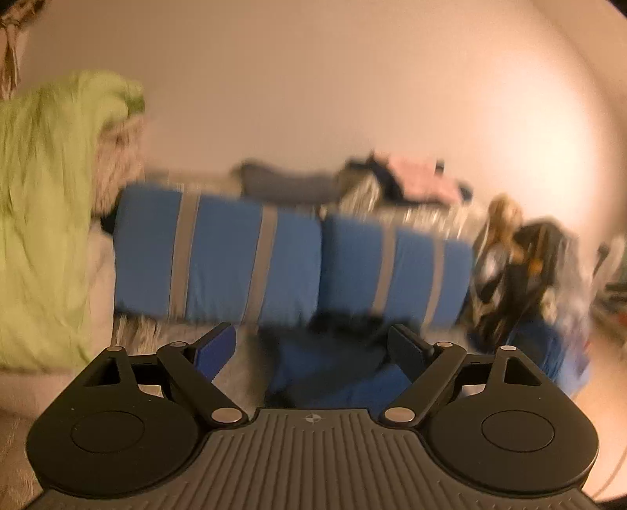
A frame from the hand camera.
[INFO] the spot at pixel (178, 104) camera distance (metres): 0.789
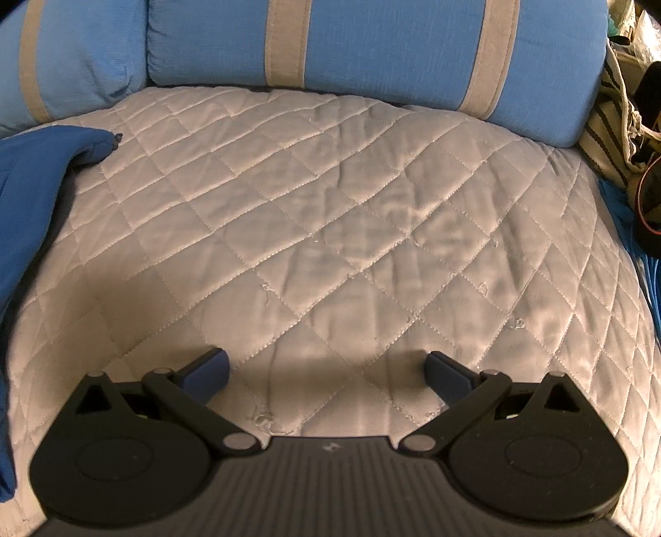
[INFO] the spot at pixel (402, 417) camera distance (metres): 0.141
